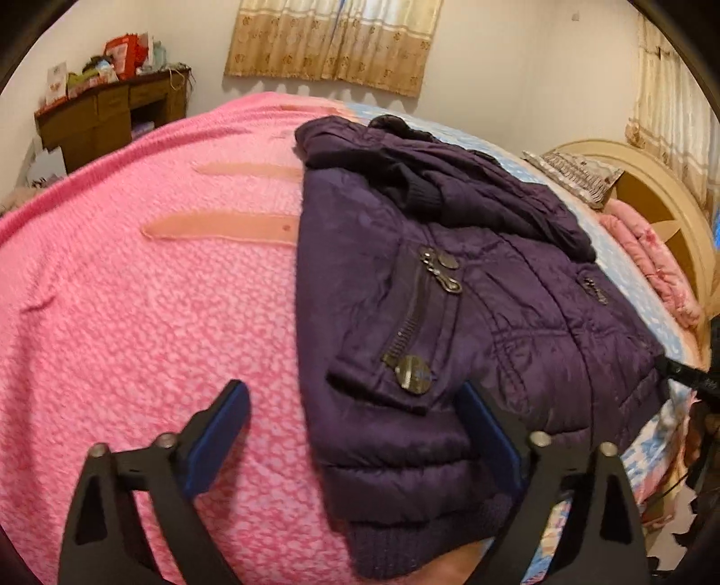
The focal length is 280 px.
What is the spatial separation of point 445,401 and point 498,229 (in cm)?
17.0

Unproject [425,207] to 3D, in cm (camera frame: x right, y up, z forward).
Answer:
(5.5, 7.2, 18.9)

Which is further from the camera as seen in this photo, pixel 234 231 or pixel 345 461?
pixel 234 231

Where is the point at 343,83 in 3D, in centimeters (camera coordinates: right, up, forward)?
(-5.2, 149.9, 142.7)

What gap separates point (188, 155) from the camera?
0.242 meters

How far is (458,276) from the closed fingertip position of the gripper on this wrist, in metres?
0.081

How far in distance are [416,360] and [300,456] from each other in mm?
57

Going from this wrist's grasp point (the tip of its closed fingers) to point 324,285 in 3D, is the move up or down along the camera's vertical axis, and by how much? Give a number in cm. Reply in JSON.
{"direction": "up", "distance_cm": 4.4}

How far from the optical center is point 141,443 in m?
0.071

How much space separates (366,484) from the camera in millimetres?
77

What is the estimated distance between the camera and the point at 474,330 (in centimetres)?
11.8

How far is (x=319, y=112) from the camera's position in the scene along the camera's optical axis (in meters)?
0.537

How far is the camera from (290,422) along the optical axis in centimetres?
9.5

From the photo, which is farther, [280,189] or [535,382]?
[280,189]

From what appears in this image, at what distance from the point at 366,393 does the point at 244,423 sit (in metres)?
0.046

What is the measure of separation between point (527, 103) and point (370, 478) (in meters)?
2.563

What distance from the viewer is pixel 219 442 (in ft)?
0.237

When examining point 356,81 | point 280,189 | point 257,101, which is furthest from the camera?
point 356,81

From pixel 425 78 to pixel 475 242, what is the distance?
79.21 inches

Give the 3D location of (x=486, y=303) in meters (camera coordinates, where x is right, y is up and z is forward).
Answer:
(0.072, 0.001, 0.134)

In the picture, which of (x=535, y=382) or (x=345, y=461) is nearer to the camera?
(x=345, y=461)

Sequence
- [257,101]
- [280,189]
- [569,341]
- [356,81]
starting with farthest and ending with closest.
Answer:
[356,81] → [257,101] → [280,189] → [569,341]

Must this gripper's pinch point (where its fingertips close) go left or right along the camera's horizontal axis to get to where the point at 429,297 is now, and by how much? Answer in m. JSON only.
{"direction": "right", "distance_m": 0.037}

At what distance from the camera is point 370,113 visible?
739mm

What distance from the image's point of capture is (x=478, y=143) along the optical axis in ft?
2.936

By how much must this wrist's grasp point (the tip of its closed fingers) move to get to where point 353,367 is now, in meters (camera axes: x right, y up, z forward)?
(0.001, 0.013, -0.033)

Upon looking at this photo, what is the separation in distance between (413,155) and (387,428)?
0.217 meters
